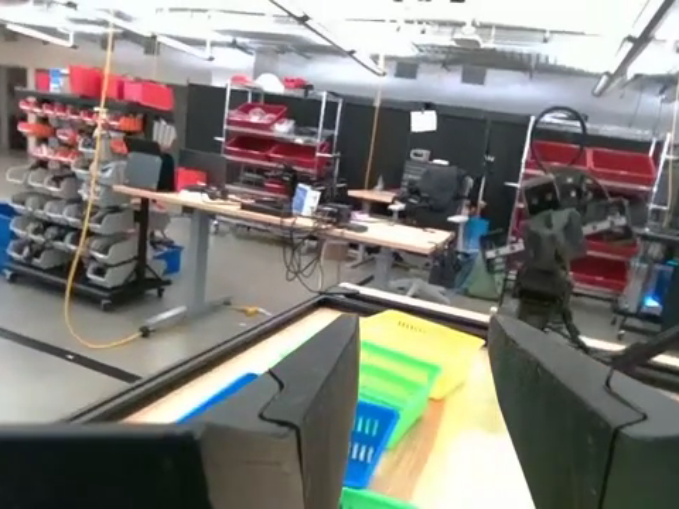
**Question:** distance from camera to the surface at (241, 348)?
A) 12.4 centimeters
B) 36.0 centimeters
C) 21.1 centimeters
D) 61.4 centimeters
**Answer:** D

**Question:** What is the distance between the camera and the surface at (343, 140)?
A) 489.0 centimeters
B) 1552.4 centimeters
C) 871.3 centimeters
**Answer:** A

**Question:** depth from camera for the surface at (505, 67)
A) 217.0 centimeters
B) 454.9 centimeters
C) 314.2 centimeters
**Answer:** B

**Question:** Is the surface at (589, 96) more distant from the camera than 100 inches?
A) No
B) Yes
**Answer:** B

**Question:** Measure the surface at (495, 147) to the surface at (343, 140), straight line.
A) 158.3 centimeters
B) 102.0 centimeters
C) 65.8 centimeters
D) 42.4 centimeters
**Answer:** A

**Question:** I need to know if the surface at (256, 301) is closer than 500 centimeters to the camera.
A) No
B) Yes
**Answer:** B

